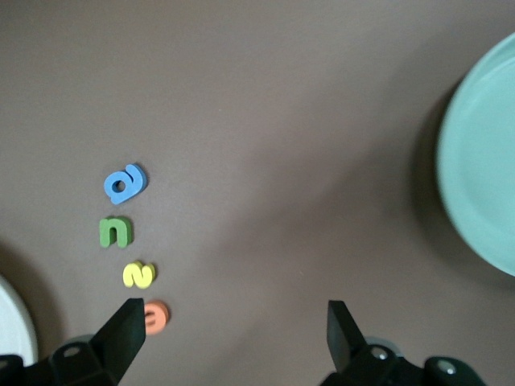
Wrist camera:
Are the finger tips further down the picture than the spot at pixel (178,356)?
No
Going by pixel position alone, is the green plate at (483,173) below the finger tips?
No
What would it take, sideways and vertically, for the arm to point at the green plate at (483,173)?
Right by 190 mm and up by 66 mm
